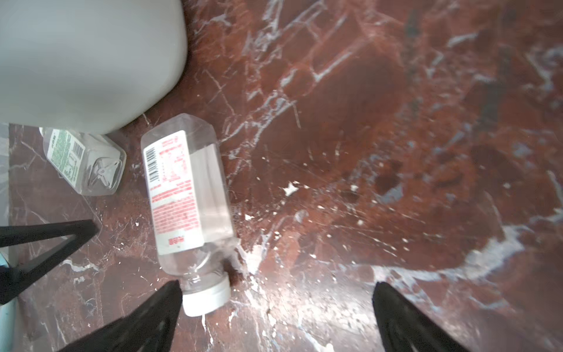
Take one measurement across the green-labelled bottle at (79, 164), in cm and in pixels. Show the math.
Actual size ≈ 6.8 cm
Endpoints: (75, 191), (84, 133)
Size in the image = √((84 − 75)² + (191 − 133)²) = 59 px
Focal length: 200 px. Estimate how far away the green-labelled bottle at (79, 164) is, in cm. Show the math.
Depth = focal length × actual size ÷ size in the image = 200 × 6.8 ÷ 59 = 23.1 cm
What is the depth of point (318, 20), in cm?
16.7
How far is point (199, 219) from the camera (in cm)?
15.9
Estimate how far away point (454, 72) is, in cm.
12.8
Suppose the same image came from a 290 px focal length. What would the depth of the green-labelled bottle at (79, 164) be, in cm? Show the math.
Depth = focal length × actual size ÷ size in the image = 290 × 6.8 ÷ 59 = 33.4 cm
